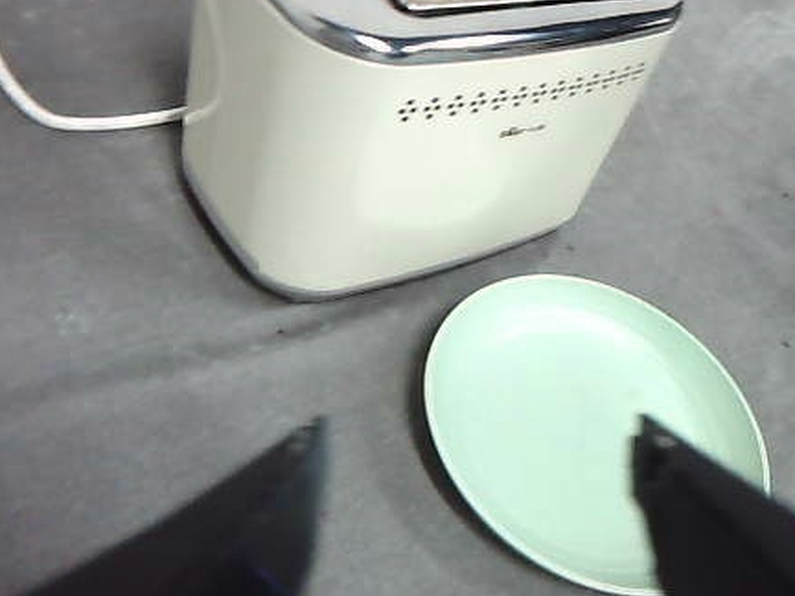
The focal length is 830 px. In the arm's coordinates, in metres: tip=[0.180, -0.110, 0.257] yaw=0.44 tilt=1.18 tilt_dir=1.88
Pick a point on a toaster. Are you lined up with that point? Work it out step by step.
Toaster: at (411, 109)
Going straight down, the gripper lands: below the picture
Gap right in the picture ≈ -0.001 m
Gap up in the picture ≈ 0.249 m
Picture right, in the arm's axes = (cos(yaw), sin(yaw)) = (cos(0.44), sin(0.44)) = (0.905, 0.426)
Picture up, in the arm's axes = (-sin(yaw), cos(yaw)) = (-0.426, 0.905)
Move = gap right · picture right + gap up · picture up = -0.001 · (0.905, 0.426) + 0.249 · (-0.426, 0.905) = (-0.107, 0.225) m
Target = tip + move = (0.180, -0.110) + (-0.107, 0.225) = (0.073, 0.115) m
Length of the move = √((-0.107)² + 0.225²) = 0.249 m
Lined up (within 0.02 m)? 0.249 ≥ 0.02, so no
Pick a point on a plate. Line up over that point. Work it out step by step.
Plate: at (589, 424)
Going straight down, the gripper lands: below the picture
Gap right in the picture ≈ 0.140 m
Gap up in the picture ≈ 0.205 m
Picture right, in the arm's axes = (cos(yaw), sin(yaw)) = (cos(0.44), sin(0.44)) = (0.905, 0.426)
Picture up, in the arm's axes = (-sin(yaw), cos(yaw)) = (-0.426, 0.905)
Move = gap right · picture right + gap up · picture up = 0.140 · (0.905, 0.426) + 0.205 · (-0.426, 0.905) = (0.039, 0.245) m
Target = tip + move = (0.180, -0.110) + (0.039, 0.245) = (0.219, 0.135) m
Length of the move = √(0.039² + 0.245²) = 0.248 m
Lined up already (within 0.02 m)? 0.248 ≥ 0.02, so no
